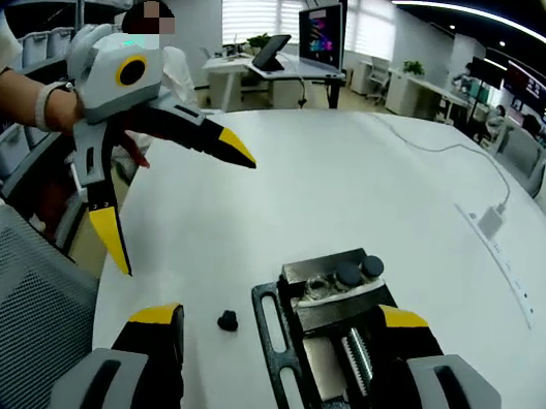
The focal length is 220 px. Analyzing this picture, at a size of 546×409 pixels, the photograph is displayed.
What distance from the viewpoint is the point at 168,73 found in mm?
696

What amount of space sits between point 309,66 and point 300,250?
2.368 ft

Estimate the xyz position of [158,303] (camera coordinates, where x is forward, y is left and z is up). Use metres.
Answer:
(0.183, 0.115, -0.099)

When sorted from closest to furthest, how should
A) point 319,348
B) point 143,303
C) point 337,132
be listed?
point 319,348 → point 143,303 → point 337,132

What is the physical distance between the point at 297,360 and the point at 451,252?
0.258 meters

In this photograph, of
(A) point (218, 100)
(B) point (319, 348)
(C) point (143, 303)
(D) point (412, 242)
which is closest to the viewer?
(B) point (319, 348)

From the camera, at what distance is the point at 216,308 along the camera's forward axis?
18.7 cm

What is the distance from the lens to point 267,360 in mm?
149

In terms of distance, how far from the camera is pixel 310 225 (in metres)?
0.269

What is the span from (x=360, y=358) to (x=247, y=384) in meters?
0.092

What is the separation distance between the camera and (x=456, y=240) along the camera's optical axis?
24.9 centimetres

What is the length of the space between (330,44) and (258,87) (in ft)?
10.321

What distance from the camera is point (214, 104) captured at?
262.1 cm

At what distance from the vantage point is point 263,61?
615 mm

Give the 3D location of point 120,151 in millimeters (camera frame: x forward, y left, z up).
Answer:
(654, 565, 197)

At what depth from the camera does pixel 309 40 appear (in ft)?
2.185

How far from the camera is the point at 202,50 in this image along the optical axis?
9.815 ft

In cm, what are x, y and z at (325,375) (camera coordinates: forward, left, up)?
(12.3, -3.9, -12.6)

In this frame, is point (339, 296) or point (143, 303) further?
point (143, 303)

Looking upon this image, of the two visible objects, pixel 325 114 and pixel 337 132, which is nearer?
pixel 337 132

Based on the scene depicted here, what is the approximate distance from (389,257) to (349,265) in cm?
11.6

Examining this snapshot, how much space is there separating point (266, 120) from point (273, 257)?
0.395 metres

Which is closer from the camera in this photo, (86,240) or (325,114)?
(325,114)
